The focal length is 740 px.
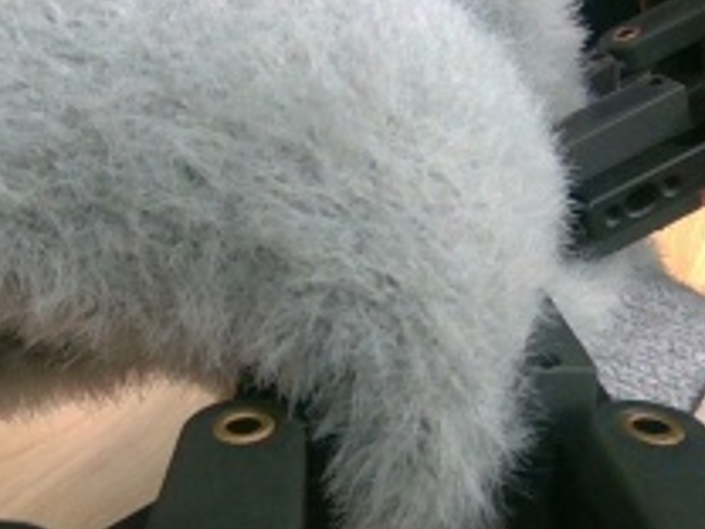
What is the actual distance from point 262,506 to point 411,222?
1.29 inches

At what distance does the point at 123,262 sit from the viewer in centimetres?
7.7

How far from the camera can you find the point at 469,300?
80 millimetres

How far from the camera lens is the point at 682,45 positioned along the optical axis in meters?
0.150

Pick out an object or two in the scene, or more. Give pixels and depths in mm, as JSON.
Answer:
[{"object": "fur", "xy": [127, 133], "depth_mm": 73}]

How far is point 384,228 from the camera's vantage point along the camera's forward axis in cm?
7.8

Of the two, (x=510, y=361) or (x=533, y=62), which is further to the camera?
(x=533, y=62)

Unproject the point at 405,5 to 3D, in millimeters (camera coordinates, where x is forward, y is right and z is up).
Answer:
(85, 6, 30)

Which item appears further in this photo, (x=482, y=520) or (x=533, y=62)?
(x=533, y=62)

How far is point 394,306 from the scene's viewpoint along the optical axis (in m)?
0.078

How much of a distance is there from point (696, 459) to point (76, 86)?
0.229 feet

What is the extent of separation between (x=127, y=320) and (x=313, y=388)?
0.072 feet

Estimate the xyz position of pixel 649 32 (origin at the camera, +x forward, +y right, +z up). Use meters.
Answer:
(0.149, 0.059, 0.046)

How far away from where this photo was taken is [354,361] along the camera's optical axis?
0.079m

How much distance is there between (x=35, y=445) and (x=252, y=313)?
19.3cm

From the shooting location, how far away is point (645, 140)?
12.0 centimetres

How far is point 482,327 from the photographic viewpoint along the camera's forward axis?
80 millimetres
